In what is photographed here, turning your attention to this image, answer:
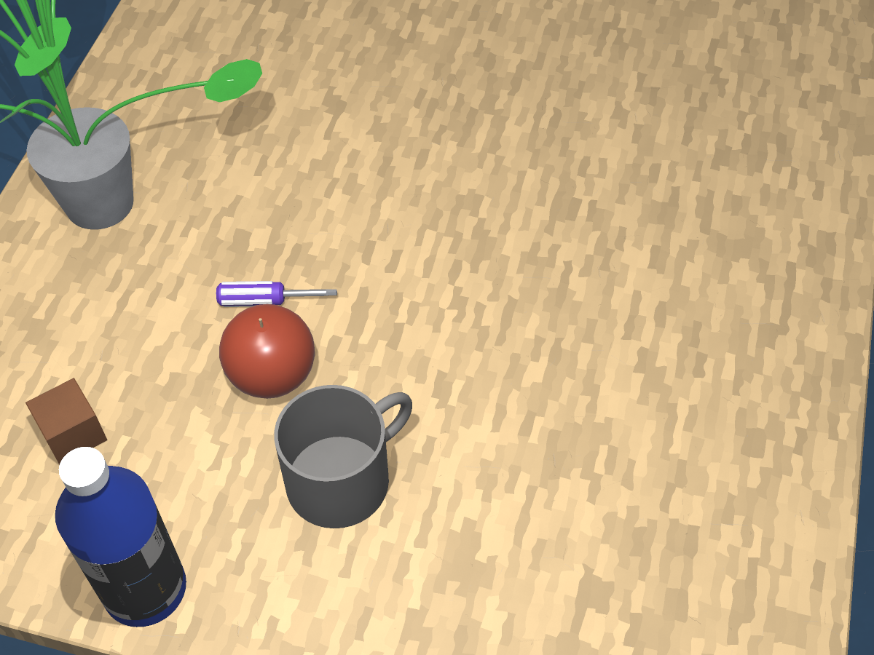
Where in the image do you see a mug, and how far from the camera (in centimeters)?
[334,449], 102.8 centimeters

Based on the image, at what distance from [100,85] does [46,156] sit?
200mm

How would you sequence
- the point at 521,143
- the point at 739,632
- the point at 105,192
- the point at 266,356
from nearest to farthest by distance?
1. the point at 739,632
2. the point at 266,356
3. the point at 105,192
4. the point at 521,143

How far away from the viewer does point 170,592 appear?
927mm

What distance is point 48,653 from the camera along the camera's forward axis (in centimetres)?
158.3

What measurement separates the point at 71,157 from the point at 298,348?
29.5 cm

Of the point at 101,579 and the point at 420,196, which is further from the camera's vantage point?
the point at 420,196

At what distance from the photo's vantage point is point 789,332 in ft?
3.607

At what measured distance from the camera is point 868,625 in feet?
5.250

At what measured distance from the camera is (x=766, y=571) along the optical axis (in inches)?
38.10

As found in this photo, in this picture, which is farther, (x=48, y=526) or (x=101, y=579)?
(x=48, y=526)

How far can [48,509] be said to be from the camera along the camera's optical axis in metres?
1.001

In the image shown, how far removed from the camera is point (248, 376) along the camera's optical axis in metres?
1.011

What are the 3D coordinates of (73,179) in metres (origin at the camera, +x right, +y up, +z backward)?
(-0.329, 0.134, -1.096)

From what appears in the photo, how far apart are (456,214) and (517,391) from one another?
210 mm

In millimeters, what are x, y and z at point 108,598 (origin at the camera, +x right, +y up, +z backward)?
(-245, -202, -901)

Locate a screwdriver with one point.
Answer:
[260,293]

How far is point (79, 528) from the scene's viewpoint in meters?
0.820

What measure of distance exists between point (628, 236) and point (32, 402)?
566 millimetres
